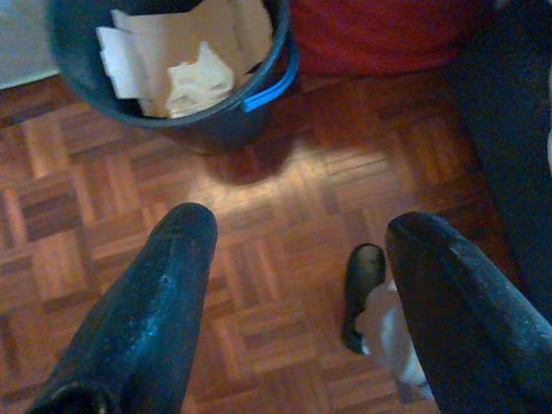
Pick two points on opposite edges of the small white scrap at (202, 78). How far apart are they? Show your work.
Real size ≈ 11.2 cm
Edges: (167, 108), (223, 62)
Size in the image = √((223 − 167)² + (108 − 62)²) = 72 px
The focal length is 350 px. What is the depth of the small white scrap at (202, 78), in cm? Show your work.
Distance from the camera = focal length × real size ÷ size in the image = 350 × 11.2 ÷ 72 = 54.4 cm
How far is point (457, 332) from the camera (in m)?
0.068
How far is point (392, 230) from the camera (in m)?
0.099
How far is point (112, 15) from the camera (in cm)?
49.7
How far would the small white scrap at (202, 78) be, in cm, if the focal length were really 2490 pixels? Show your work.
Distance from the camera = focal length × real size ÷ size in the image = 2490 × 11.2 ÷ 72 = 387.3 cm
